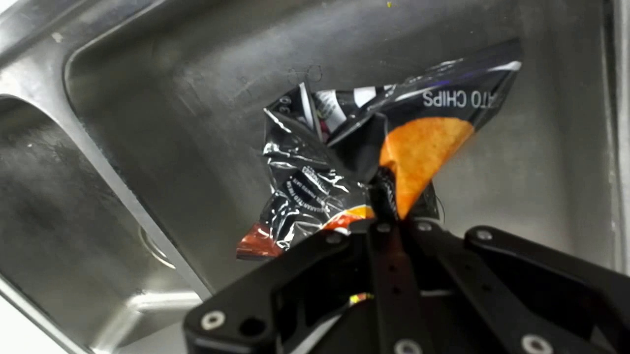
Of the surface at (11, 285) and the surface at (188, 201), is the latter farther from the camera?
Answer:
No.
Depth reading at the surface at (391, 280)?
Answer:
Around 92 millimetres.
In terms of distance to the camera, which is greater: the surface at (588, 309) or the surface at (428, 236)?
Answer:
The surface at (428, 236).
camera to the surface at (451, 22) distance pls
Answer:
Around 291 millimetres.
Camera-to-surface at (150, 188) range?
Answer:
Around 345 millimetres.
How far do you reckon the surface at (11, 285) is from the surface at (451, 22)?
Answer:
Around 701 millimetres.
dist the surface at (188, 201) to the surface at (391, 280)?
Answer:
Around 328 millimetres.
